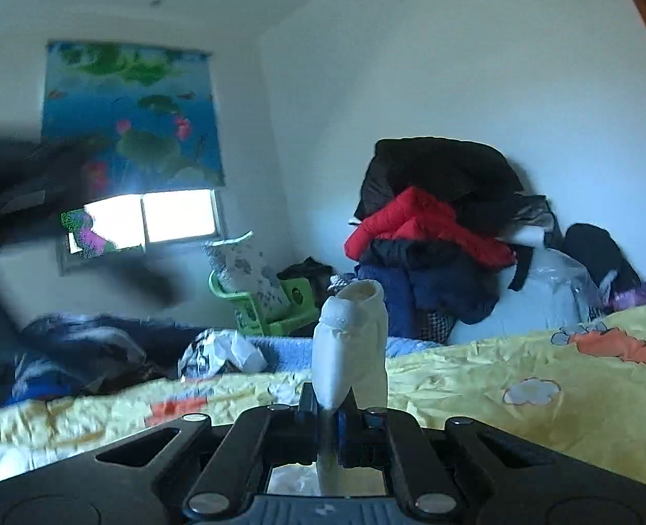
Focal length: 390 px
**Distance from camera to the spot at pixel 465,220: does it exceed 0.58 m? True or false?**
True

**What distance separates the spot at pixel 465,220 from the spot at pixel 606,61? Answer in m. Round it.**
Just about 1.12 m.

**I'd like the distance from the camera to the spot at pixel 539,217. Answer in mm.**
Roughly 1464 mm from the viewpoint.

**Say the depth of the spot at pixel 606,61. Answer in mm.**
Its depth is about 1243 mm.

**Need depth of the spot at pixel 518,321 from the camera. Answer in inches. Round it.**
It's 50 in away.

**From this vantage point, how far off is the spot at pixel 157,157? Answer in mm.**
I'd estimate 2183 mm.

